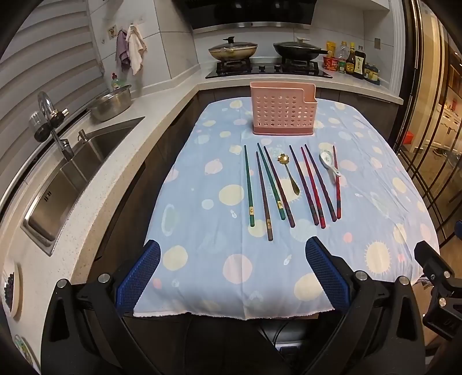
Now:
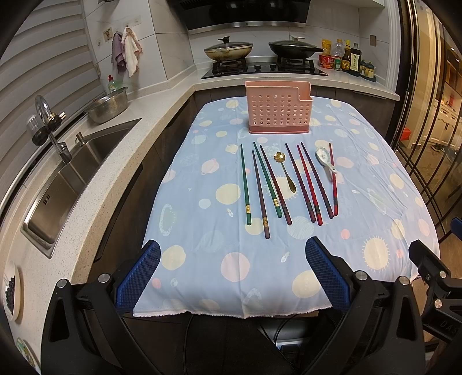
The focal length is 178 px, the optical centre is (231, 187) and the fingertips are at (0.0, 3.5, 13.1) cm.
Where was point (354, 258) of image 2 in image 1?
[356, 262]
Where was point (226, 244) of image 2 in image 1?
[229, 245]
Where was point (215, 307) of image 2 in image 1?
[216, 309]
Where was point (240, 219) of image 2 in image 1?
[243, 220]
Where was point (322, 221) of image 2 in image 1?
[325, 224]
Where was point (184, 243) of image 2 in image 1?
[186, 244]
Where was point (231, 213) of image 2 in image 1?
[234, 214]
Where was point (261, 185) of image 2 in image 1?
[265, 187]
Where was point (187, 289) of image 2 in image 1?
[188, 290]
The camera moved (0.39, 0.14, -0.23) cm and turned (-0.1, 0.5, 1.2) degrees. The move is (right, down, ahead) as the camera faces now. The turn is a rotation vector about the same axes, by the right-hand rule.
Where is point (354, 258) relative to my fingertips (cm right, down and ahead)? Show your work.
In image 1: (356, 262)
Lens distortion: too large to triangulate
Depth by eye ≈ 22.7 cm
Right of the camera ≈ 20.6 cm
Down from the camera ≈ 12.0 cm
From the fingertips = (right, down, depth) − fingertips = (20.6, 12.0, 22.7) − (0.0, 3.5, 13.1) = (20.6, 8.5, 9.6) cm
Between the fingers? no
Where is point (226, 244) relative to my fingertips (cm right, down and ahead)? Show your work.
In image 1: (229, 245)
Lens distortion: small
Corrected for the turn = (229, 245) rotated by (0.1, -0.5, -1.2) degrees = (229, 245)
Shift in x = 229 − 226 = 3 px, too small to triangulate
Depth by eye ≈ 28.5 cm
Right of the camera ≈ -0.8 cm
Down from the camera ≈ 9.5 cm
From the fingertips = (right, down, depth) − fingertips = (-0.8, 9.5, 28.5) − (0.0, 3.5, 13.1) = (-0.8, 6.0, 15.4) cm
Between the fingers? no
